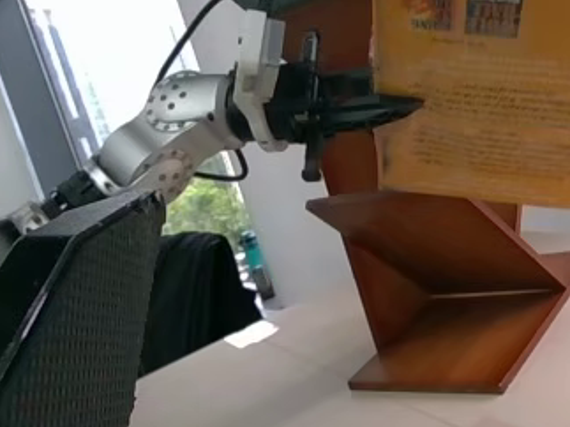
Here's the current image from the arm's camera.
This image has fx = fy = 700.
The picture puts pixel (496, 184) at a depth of 475 mm.
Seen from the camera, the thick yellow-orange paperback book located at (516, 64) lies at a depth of 399 mm.
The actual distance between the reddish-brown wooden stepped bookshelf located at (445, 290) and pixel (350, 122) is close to 349 mm.
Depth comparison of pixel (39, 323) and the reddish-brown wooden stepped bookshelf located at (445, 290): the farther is the reddish-brown wooden stepped bookshelf located at (445, 290).
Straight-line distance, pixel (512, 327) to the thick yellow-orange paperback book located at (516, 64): 309 mm.
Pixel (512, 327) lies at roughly 631 mm from the camera.
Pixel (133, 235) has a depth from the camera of 92 mm.
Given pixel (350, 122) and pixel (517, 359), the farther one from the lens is pixel (517, 359).
